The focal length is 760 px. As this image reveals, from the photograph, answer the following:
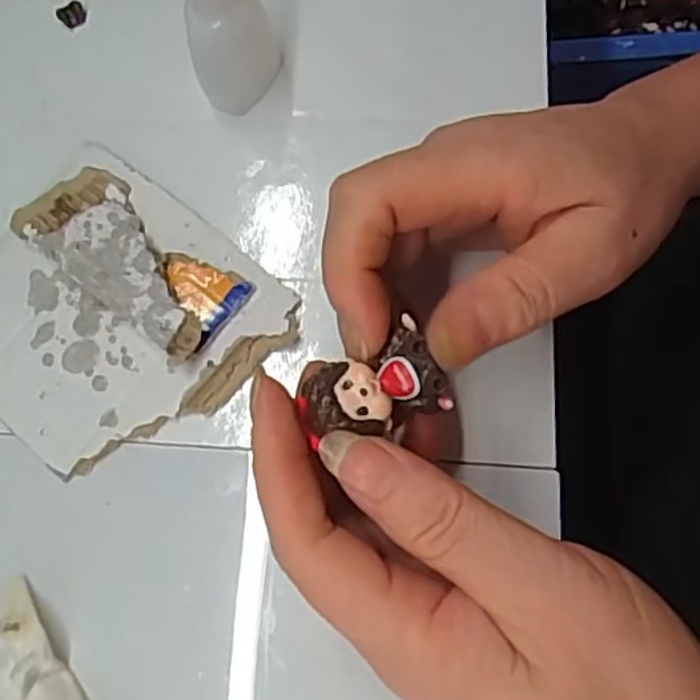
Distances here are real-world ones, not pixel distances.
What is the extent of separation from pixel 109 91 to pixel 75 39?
34 millimetres

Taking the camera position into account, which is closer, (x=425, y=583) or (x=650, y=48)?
(x=425, y=583)

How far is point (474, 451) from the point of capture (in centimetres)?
26.4

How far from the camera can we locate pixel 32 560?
0.867ft

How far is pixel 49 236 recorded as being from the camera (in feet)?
0.938

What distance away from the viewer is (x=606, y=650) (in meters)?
0.182

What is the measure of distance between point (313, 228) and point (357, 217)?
9.2 centimetres

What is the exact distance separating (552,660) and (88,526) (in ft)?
0.532

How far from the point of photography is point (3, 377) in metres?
0.279

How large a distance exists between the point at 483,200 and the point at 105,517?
168mm

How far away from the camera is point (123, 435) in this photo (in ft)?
0.887

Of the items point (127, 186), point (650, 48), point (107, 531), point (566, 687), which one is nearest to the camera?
point (566, 687)

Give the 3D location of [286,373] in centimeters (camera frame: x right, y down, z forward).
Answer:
(-2.3, 0.8, 27.4)

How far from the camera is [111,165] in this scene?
0.970ft

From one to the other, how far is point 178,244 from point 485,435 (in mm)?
133

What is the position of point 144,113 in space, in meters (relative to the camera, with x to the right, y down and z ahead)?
(-0.085, -0.097, 0.305)

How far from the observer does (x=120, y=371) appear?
10.84 inches

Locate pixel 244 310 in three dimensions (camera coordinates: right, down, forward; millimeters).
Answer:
(-39, -15, 277)

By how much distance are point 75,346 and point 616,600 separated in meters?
0.198

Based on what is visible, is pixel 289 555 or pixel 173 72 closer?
pixel 289 555

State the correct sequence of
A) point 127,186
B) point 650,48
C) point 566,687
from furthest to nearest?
point 650,48
point 127,186
point 566,687

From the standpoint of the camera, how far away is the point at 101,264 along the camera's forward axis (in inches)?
11.02

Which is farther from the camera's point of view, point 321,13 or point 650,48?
point 650,48
